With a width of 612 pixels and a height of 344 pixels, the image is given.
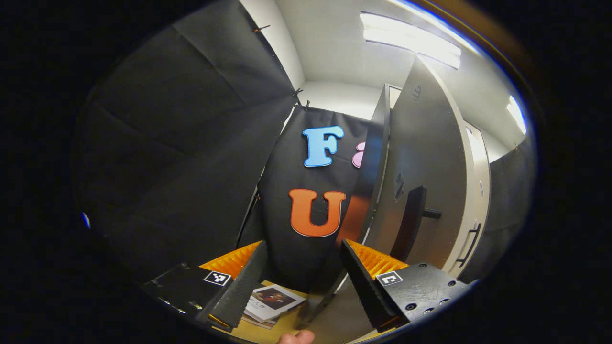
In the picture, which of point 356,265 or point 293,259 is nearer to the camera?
point 356,265

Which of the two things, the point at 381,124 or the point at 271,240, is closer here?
the point at 381,124

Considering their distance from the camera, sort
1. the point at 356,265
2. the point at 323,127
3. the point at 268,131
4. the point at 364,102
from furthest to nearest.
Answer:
the point at 364,102, the point at 323,127, the point at 268,131, the point at 356,265

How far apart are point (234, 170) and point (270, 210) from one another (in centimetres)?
30.0

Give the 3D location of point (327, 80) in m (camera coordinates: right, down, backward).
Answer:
(0.322, -1.589, -1.866)

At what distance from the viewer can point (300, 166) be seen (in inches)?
33.69

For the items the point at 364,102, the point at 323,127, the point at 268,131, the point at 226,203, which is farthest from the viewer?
the point at 364,102

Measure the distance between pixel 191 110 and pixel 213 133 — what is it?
0.482 ft

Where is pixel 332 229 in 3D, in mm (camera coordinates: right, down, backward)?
(133, 315, -720)

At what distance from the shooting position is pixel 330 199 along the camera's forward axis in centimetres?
78.7

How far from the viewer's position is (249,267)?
0.090 metres

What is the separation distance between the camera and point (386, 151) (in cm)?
32.0

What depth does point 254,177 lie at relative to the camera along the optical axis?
2.519 feet

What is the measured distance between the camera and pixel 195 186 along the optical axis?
0.467m

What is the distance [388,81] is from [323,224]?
2112mm

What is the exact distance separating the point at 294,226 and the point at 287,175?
0.316 meters

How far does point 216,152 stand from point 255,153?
231 millimetres

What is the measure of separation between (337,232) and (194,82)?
952mm

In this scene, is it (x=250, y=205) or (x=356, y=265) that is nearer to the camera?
(x=356, y=265)

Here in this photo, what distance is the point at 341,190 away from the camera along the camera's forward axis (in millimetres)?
817

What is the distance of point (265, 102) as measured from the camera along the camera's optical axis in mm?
716

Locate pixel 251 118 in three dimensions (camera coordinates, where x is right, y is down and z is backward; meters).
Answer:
(-0.262, -0.306, -0.657)

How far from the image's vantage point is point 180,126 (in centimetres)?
35.5
